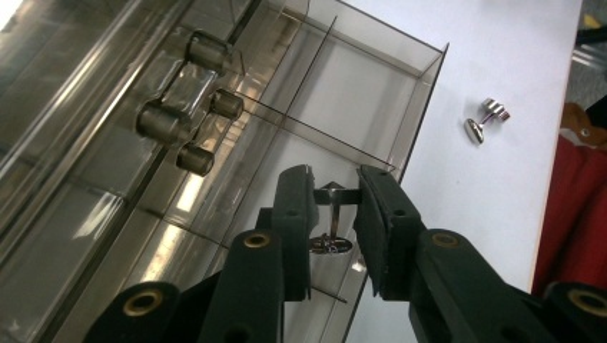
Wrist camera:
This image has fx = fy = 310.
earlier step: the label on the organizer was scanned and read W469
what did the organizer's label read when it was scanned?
the organizer's label read W469.

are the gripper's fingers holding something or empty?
holding something

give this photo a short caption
gripper holding a cufflink over a clear organizer

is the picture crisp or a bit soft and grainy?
a bit soft and grainy

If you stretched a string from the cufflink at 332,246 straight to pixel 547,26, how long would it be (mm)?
249

